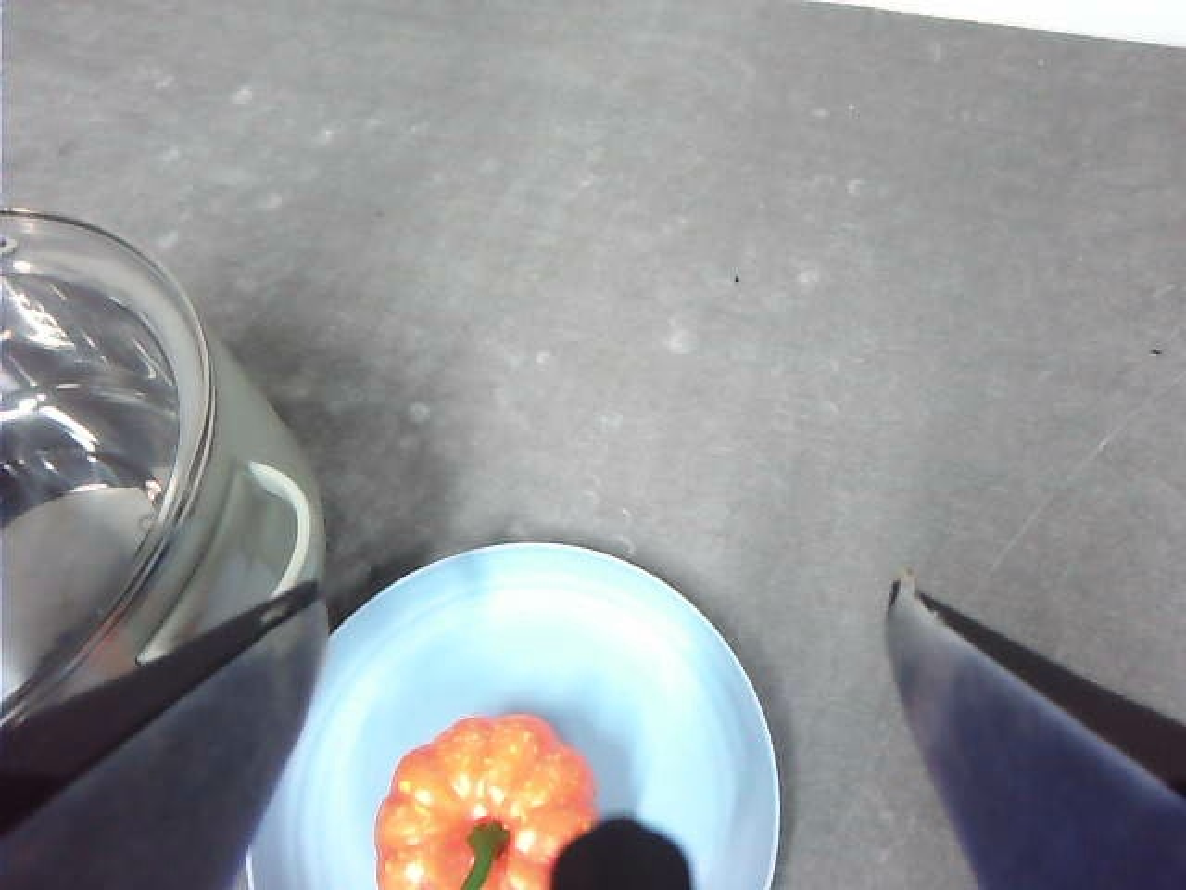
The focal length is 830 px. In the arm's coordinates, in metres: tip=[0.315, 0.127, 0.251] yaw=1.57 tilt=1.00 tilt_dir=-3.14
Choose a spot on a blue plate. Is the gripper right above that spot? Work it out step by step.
Blue plate: pixel (553, 631)
Spot straight below the gripper: (603, 856)
Error right in the image ≈ -0.023 m
Error up in the image ≈ 0.090 m
Image right, in the arm's axes = (cos(yaw), sin(yaw)) = (cos(1.57), sin(1.57)) = (0.001, 1.000)
Image up, in the arm's axes = (-sin(yaw), cos(yaw)) = (-1.000, 0.001)
Move = error right × image right + error up × image up = -0.023 × (0.001, 1.000) + 0.090 × (-1.000, 0.001) = (-0.090, -0.023) m
Target = tip + move = (0.315, 0.127) + (-0.090, -0.023) = (0.225, 0.104) m
Length of the move = √((-0.090)² + (-0.023)²) = 0.093 m
Lined up (within 0.02 m)? 0.093 ≥ 0.02, so no
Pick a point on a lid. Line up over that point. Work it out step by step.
Lid: pixel (104, 375)
Spot straight below the gripper: (603, 856)
Error right in the image ≈ -0.219 m
Error up in the image ≈ 0.179 m
Image right, in the arm's axes = (cos(yaw), sin(yaw)) = (cos(1.57), sin(1.57)) = (0.001, 1.000)
Image up, in the arm's axes = (-sin(yaw), cos(yaw)) = (-1.000, 0.001)
Move = error right × image right + error up × image up = -0.219 × (0.001, 1.000) + 0.179 × (-1.000, 0.001) = (-0.179, -0.219) m
Target = tip + move = (0.315, 0.127) + (-0.179, -0.219) = (0.136, -0.092) m
Length of the move = √((-0.179)² + (-0.219)²) = 0.283 m
Lined up to begin with (within 0.02 m)? 0.283 ≥ 0.02, so no
